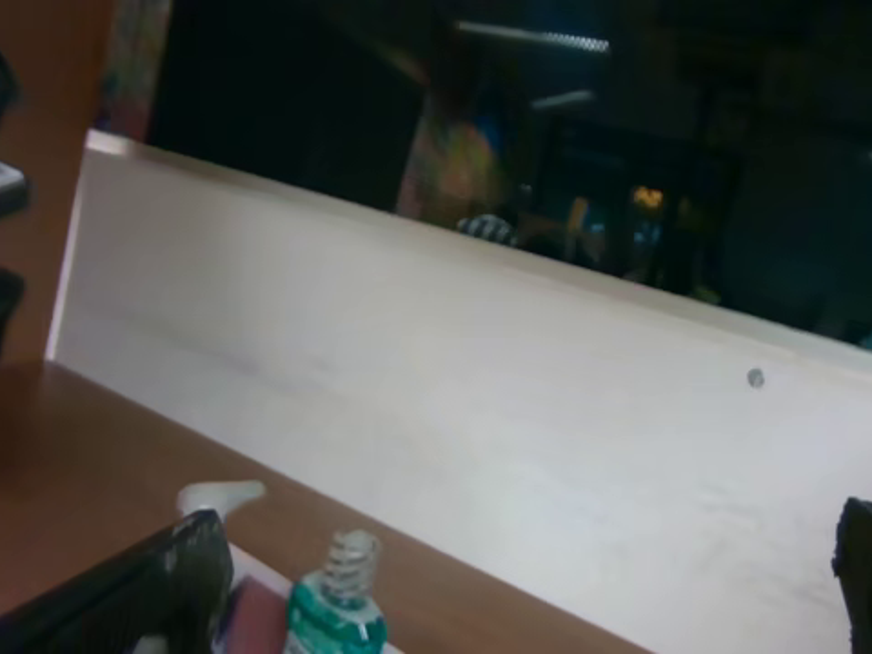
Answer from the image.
To grab the teal mouthwash bottle, do I steer left or right?
Answer: Left.
How far ahead of the fingertips is the teal mouthwash bottle, measured along the gripper's pointing direction?
Answer: Roughly 19.9 cm.
Find the gripper-frame vertical offset from the pointing axis to the teal mouthwash bottle.
Answer: Down 25.9 cm.
